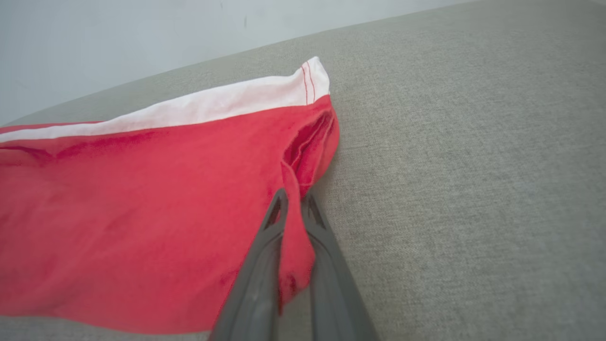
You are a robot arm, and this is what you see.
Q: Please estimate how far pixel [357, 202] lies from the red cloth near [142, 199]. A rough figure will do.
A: Close to 14 centimeters.
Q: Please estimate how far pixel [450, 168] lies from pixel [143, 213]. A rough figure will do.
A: Close to 18 centimeters.
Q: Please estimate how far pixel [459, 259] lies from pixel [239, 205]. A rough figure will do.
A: Close to 11 centimeters.
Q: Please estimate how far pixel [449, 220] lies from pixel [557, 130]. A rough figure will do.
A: Close to 9 centimeters.
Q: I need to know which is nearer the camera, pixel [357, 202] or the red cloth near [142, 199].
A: Pixel [357, 202] is closest.
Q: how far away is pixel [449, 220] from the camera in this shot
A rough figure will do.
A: About 11 centimeters.
